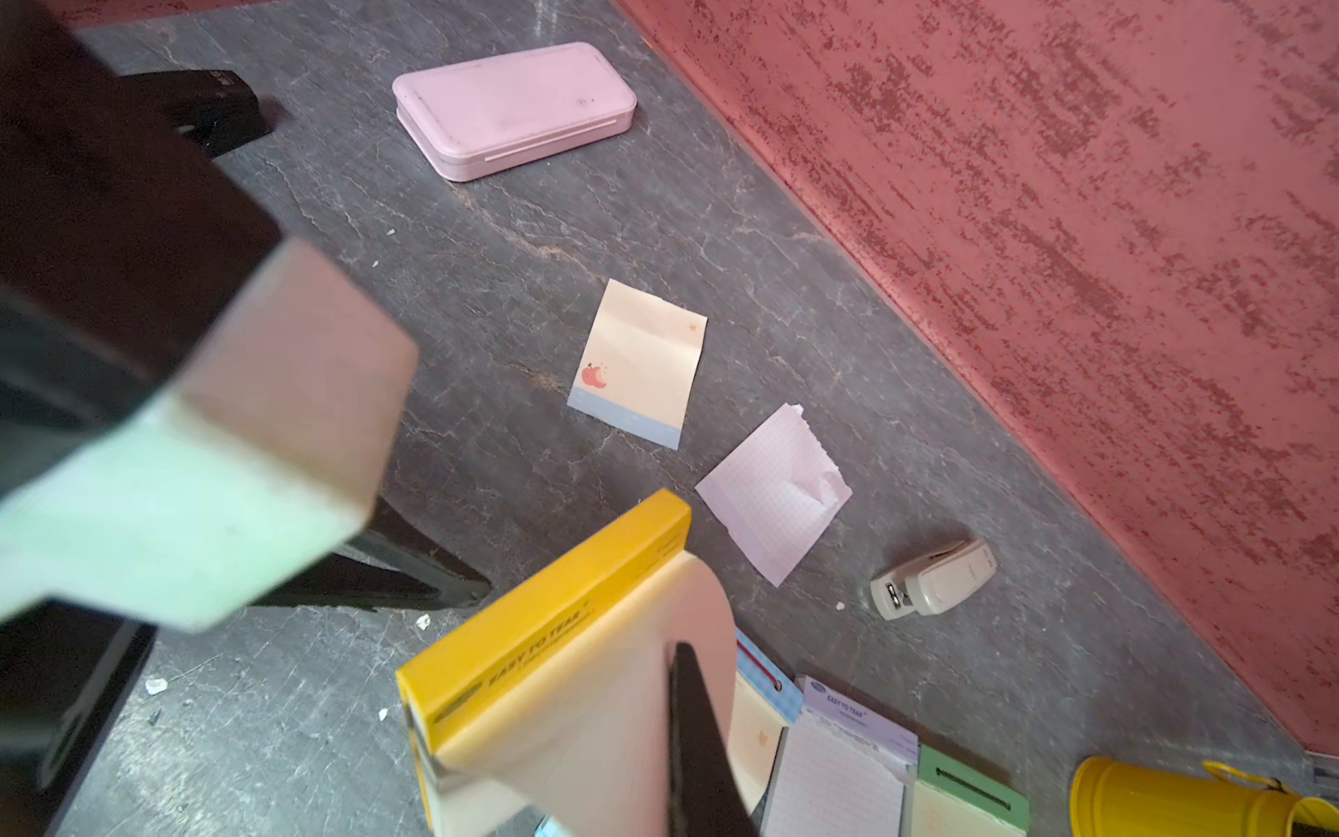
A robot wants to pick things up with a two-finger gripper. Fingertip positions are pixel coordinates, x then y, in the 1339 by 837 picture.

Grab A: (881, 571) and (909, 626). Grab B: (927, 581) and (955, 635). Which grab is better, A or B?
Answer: A

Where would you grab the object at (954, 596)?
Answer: [[908, 541], [950, 619]]

